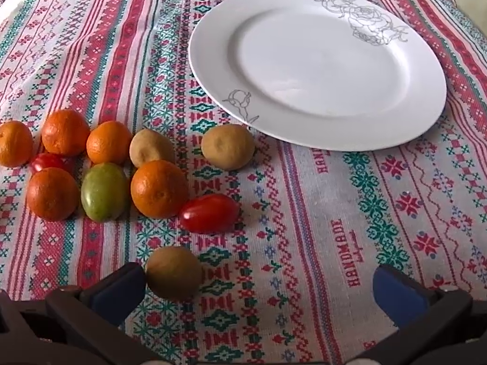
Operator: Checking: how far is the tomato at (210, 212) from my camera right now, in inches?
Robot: 7.0
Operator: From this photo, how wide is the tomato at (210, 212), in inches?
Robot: 0.8
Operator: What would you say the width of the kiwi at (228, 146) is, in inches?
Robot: 1.2
